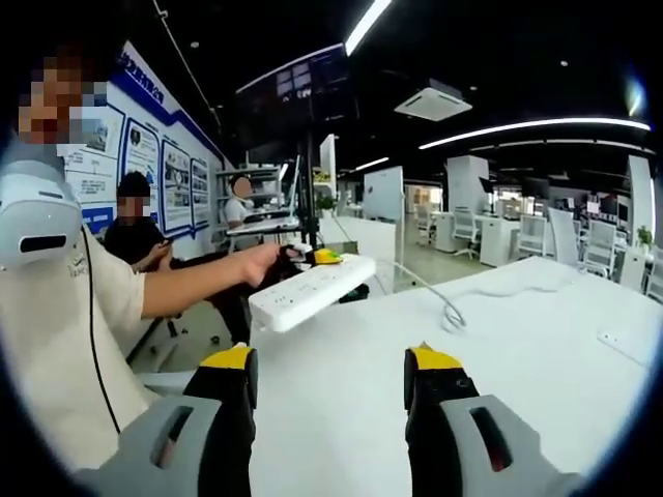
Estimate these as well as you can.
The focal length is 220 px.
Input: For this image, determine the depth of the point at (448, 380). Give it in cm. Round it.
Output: 7cm, roughly.
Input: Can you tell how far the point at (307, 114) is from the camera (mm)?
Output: Close to 712mm.
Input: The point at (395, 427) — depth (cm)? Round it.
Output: It's 16cm away.
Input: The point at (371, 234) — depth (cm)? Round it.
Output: It's 195cm away.
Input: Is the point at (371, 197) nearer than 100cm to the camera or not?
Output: No.
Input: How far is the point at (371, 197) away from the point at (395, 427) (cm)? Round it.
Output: About 287cm apart.
